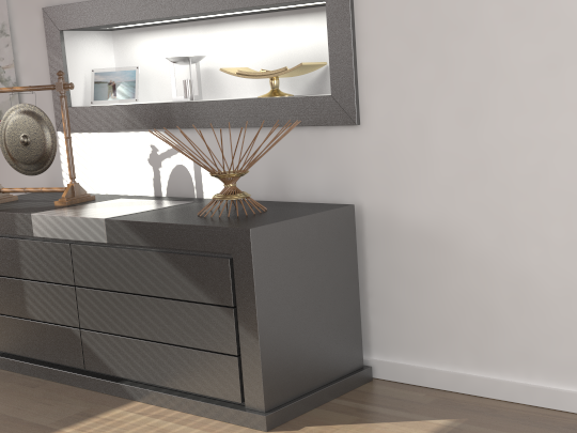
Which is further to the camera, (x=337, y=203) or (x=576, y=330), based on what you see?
(x=337, y=203)

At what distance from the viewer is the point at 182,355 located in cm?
301

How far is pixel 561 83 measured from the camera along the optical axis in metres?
2.64

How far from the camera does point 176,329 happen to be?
118 inches

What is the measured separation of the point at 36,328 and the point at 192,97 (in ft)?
3.47

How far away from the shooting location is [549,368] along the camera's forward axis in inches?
110

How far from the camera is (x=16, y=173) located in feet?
14.5

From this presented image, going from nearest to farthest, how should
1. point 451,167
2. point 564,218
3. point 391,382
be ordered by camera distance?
point 564,218 < point 451,167 < point 391,382

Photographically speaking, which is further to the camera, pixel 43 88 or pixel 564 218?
pixel 43 88

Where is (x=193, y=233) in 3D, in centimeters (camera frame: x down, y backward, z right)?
(5, -289, -28)

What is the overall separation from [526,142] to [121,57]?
6.88 feet

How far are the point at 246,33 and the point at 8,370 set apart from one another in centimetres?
157

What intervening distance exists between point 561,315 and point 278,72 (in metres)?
1.33

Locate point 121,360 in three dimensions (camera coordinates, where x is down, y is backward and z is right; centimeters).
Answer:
(49, -322, -56)

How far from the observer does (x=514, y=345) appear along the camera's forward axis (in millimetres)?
2855

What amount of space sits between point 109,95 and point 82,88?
146mm

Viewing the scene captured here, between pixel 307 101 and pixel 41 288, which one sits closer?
pixel 307 101

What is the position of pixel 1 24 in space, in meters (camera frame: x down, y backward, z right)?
(-0.83, -4.28, -1.24)

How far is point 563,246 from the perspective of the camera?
2701 mm

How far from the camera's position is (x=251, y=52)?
3715 mm

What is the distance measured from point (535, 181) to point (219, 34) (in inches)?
62.5

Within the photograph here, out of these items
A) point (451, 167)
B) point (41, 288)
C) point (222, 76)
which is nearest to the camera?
point (451, 167)

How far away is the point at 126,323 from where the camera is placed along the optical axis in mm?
3168
